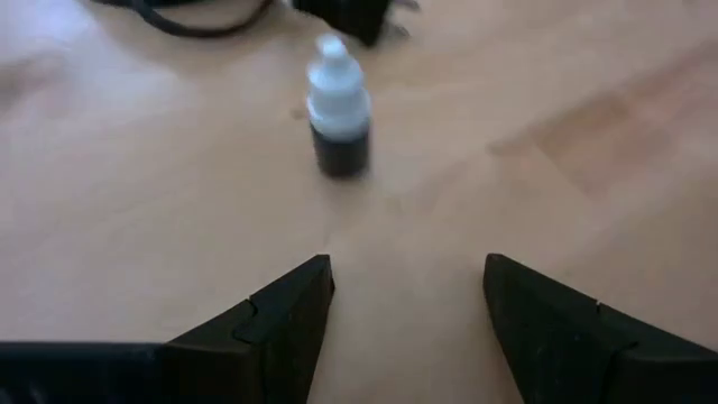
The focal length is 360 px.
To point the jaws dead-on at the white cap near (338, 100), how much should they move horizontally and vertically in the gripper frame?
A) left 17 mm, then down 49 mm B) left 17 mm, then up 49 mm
B)
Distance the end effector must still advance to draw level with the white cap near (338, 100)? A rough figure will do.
5 mm
